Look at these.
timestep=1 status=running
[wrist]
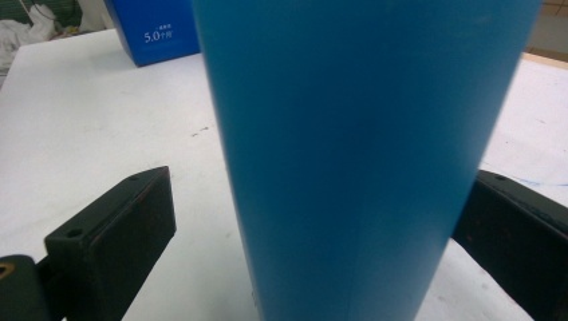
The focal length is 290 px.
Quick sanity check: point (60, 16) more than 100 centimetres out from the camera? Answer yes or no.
yes
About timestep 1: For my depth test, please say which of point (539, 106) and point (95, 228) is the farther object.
point (539, 106)
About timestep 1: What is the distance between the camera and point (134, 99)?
34.4 centimetres
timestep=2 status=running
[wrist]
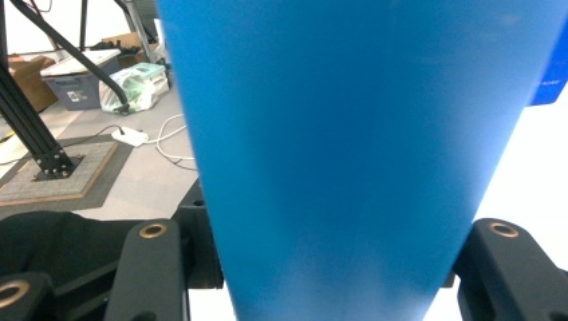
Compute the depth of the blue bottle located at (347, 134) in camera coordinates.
4.4 centimetres
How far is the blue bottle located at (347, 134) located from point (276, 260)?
3.2 centimetres
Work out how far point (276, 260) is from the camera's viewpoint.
6.0 centimetres
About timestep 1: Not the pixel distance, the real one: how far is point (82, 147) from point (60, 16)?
291.4 centimetres
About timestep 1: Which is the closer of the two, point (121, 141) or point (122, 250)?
point (122, 250)
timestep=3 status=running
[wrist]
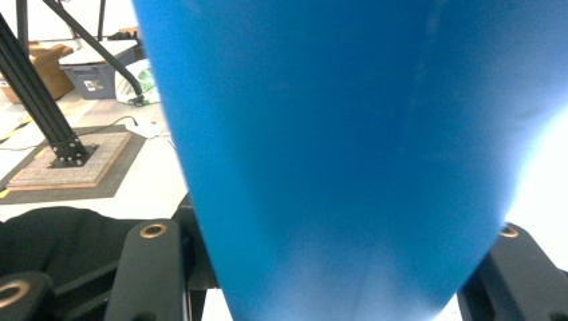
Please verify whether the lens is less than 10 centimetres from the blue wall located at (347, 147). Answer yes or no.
yes
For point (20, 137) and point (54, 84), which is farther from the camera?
point (54, 84)
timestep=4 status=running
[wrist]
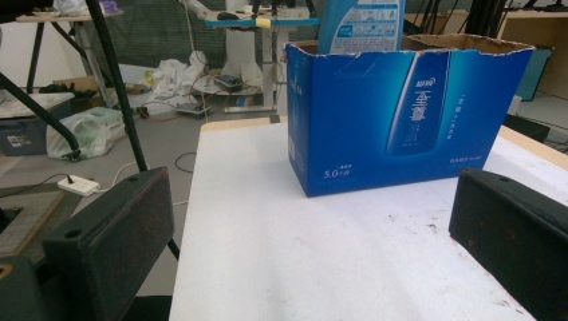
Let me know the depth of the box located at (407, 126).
36.1 centimetres
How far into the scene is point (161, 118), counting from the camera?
286.8 centimetres
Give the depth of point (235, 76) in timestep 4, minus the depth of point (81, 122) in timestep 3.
67.6 centimetres
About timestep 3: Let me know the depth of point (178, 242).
7.2 centimetres
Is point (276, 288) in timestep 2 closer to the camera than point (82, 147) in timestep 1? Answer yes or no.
yes
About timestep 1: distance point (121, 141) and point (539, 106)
39.2 centimetres
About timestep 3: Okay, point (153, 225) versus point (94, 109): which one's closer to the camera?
point (153, 225)
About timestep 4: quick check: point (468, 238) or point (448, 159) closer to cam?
point (468, 238)
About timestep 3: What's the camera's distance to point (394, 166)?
4.7 centimetres
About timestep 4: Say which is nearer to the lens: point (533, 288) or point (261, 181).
point (533, 288)
